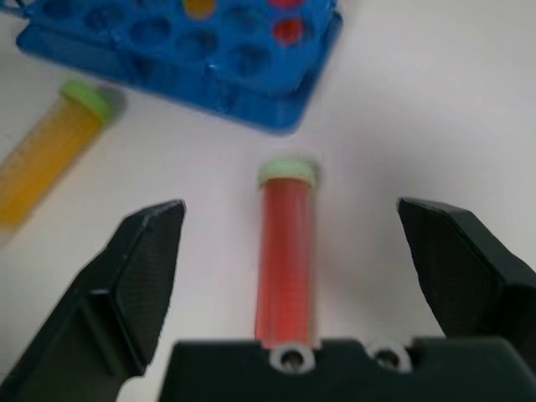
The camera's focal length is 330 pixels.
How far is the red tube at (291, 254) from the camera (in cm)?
17.9
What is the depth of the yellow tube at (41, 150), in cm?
20.5
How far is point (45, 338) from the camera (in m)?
0.054
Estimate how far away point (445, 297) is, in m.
0.078
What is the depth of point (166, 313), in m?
0.083
